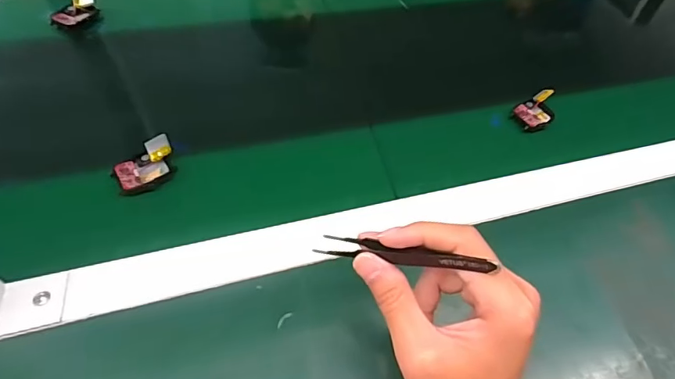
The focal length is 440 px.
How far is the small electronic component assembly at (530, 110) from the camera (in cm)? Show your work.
Edge pixels: (511, 117), (554, 91)
Actual span across the line of sight ~ 5.6 cm
Span in the image = sqrt((554 - 511)**2 + (117 - 91)**2) = 50 px
Distance from the camera = focal length * actual span / span in the image = 440 * 5.6 / 50 = 49.3 cm
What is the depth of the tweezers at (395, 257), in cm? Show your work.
Edge pixels: (329, 239), (497, 264)
Actual span across the line of sight ~ 9.8 cm
Span in the image = sqrt((497 - 329)**2 + (264 - 239)**2) = 170 px
Distance from the camera = focal length * actual span / span in the image = 440 * 9.8 / 170 = 25.4 cm
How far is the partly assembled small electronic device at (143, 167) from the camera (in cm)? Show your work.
Edge pixels: (114, 177), (171, 144)
Actual span across the line of sight ~ 6.0 cm
Span in the image = sqrt((171 - 114)**2 + (177 - 144)**2) = 66 px
Distance from the camera = focal length * actual span / span in the image = 440 * 6.0 / 66 = 40.0 cm
